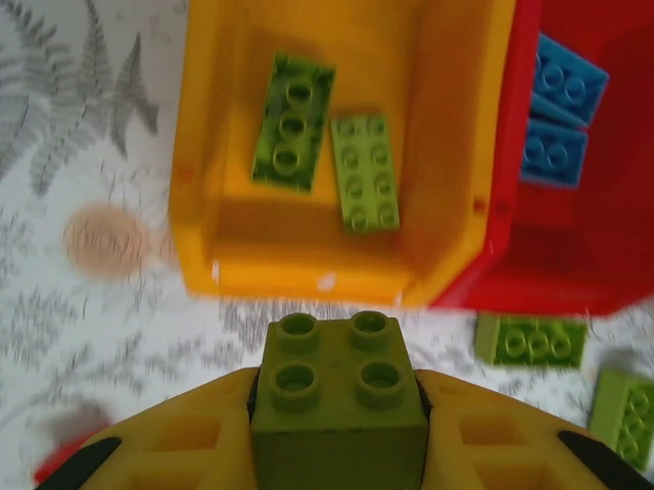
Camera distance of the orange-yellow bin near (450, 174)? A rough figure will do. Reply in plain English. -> 173 mm.
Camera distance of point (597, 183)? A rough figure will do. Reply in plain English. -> 238 mm.
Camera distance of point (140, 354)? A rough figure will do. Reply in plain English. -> 215 mm.
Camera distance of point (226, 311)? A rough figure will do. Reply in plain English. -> 221 mm.
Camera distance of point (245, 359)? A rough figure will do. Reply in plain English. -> 226 mm.
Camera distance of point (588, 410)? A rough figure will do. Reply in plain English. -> 277 mm.
